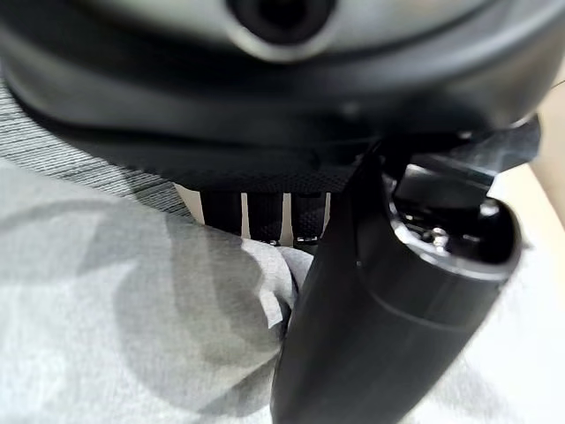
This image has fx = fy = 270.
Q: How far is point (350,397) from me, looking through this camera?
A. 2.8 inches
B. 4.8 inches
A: A
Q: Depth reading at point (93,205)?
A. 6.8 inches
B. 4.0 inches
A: B
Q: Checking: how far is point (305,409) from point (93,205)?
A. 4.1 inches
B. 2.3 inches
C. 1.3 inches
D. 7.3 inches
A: A
